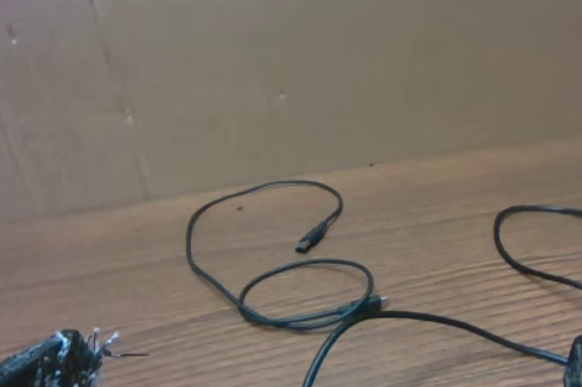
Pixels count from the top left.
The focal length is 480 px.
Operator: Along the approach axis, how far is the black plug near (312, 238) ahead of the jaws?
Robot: approximately 34.3 centimetres
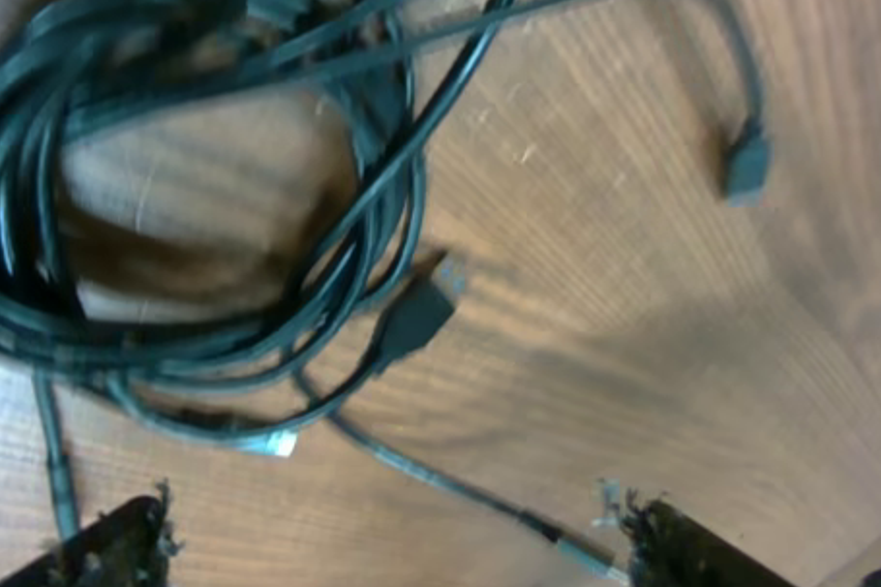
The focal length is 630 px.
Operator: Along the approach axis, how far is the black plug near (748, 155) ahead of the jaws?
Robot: approximately 16.0 centimetres
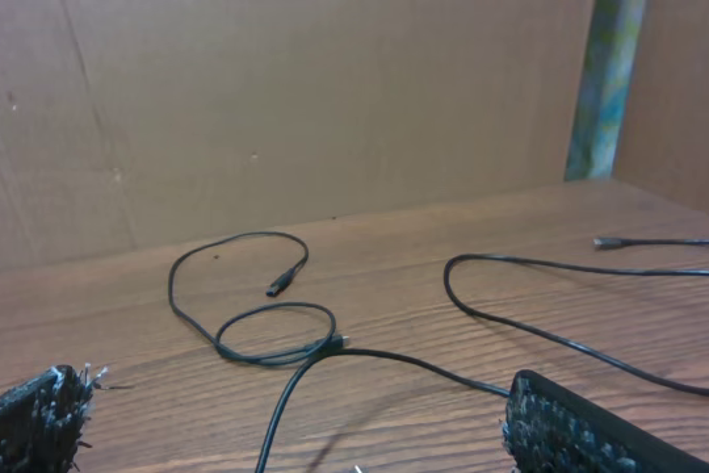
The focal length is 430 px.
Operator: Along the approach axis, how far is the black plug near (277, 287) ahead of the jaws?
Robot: approximately 33.7 centimetres
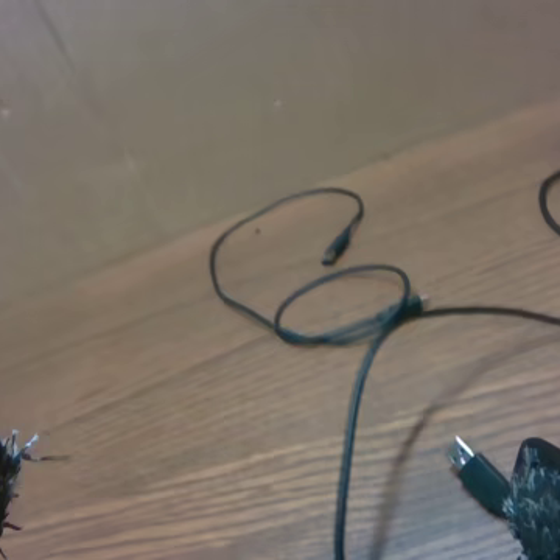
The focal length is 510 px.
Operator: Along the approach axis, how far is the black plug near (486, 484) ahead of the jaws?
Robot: approximately 11.5 centimetres
